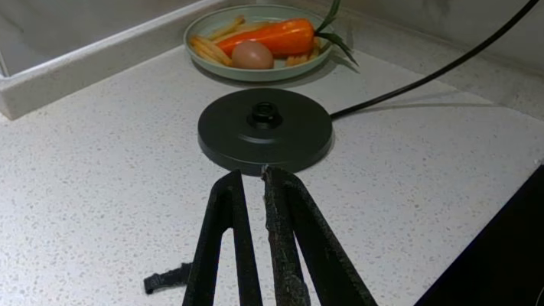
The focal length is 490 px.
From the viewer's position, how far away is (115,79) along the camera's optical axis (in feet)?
2.066

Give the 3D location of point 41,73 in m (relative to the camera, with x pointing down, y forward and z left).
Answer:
(-0.093, 0.560, 0.269)

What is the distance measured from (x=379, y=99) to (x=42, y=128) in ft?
1.245

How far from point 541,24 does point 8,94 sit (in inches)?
22.69

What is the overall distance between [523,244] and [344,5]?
0.402 m

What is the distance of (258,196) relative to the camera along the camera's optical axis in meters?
0.461

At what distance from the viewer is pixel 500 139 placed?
539mm

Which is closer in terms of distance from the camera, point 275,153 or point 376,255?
point 376,255

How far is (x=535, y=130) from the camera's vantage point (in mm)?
553

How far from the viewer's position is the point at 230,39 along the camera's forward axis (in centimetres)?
65.1

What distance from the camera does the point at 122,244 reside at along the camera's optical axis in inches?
16.09

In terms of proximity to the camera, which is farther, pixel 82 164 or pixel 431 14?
pixel 431 14

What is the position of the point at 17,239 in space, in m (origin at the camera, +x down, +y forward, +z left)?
(0.076, 0.408, 0.224)

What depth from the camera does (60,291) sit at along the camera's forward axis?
0.367 m

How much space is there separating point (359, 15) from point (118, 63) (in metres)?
0.321

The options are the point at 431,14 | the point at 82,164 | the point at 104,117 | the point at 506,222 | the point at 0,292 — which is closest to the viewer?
the point at 0,292

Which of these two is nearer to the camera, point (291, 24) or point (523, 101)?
point (523, 101)

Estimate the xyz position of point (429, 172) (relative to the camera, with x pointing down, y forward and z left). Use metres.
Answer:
(0.020, 0.494, -0.149)

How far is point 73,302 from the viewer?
1.179 feet

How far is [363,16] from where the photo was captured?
67.8 cm

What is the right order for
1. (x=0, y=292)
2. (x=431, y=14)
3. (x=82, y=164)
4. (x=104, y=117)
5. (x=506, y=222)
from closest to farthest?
(x=0, y=292), (x=506, y=222), (x=82, y=164), (x=104, y=117), (x=431, y=14)

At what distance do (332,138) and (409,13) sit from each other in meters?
0.216
